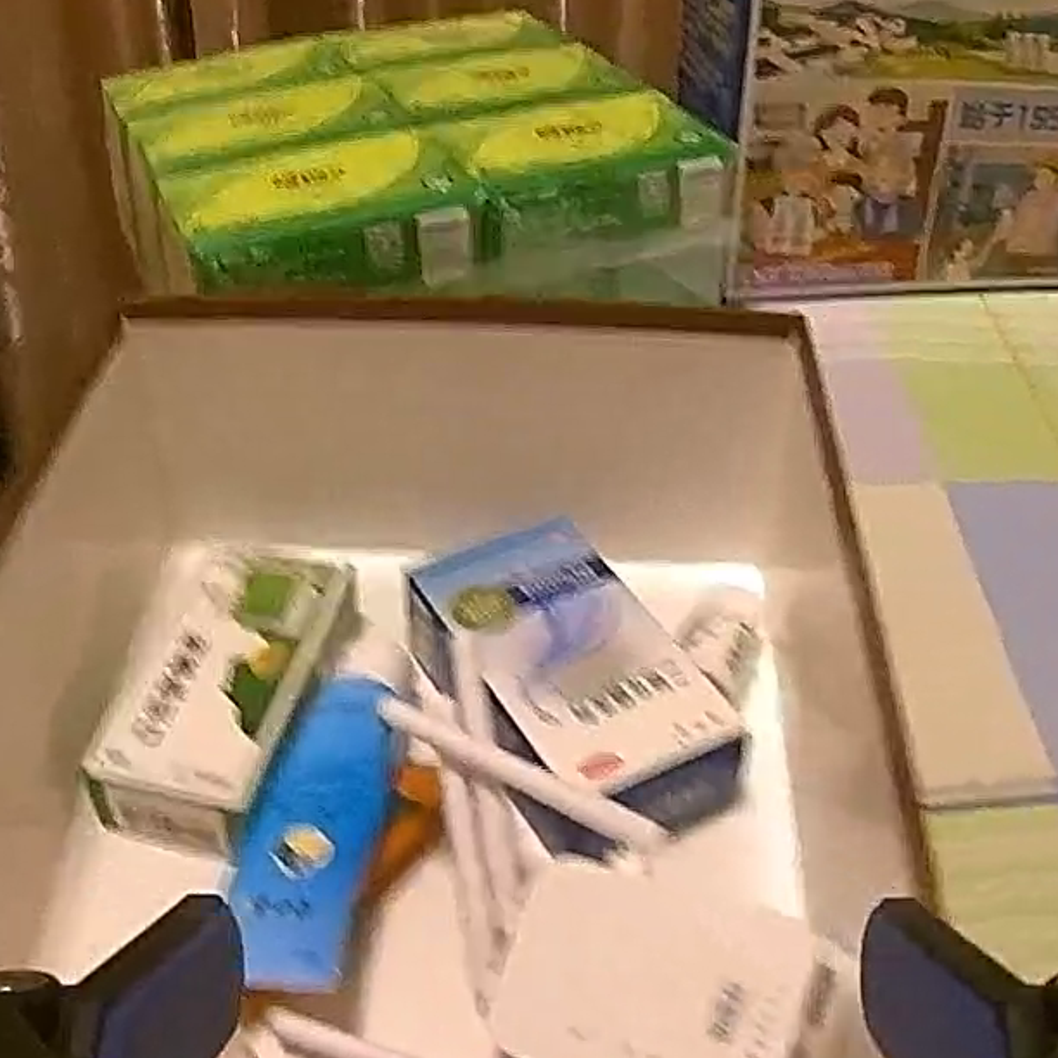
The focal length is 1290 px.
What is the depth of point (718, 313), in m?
0.437
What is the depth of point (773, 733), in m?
0.447
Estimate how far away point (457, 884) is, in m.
0.399
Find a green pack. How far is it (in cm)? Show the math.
Pixel: (372, 211)
Edge pixels: (161, 212), (473, 208)
Size in pixels = √((473 − 161)² + (212 − 208)²) = 312 px
Physical size ≈ 13.6 cm
Distance from the camera = focal length × physical size / size in pixels = 1290 × 13.6 / 312 = 56.2 cm
